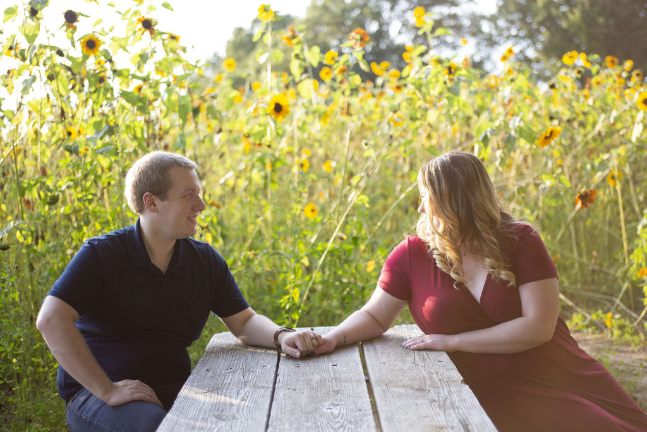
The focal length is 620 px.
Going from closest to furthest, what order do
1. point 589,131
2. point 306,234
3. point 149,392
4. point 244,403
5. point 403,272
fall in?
point 244,403, point 149,392, point 403,272, point 306,234, point 589,131

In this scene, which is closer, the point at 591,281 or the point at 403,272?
the point at 403,272

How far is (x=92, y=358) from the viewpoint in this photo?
5.58ft

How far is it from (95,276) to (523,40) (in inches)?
704

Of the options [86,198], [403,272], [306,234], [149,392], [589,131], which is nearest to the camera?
[149,392]

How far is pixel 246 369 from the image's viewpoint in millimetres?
1729

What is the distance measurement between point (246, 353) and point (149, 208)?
1.77ft

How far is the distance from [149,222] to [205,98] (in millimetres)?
1608

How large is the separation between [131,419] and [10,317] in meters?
0.79

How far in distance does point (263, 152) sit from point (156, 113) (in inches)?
23.0

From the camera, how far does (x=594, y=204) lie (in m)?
4.38

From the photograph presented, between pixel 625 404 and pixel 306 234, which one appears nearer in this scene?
pixel 625 404

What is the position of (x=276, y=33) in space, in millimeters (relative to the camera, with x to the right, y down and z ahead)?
(-241, -933, 3186)

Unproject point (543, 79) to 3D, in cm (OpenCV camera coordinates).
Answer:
(569, -352, 1605)

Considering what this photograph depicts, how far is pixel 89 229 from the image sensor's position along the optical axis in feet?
9.01

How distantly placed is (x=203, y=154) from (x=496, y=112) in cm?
182

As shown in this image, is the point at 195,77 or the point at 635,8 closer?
the point at 195,77

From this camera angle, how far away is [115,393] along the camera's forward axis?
1.68m

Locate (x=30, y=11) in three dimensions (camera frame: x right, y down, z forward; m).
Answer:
(-1.07, -0.75, 2.27)

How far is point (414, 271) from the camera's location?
2.02 metres

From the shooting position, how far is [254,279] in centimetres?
350

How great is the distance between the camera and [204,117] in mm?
3762

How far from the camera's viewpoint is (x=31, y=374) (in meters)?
2.48
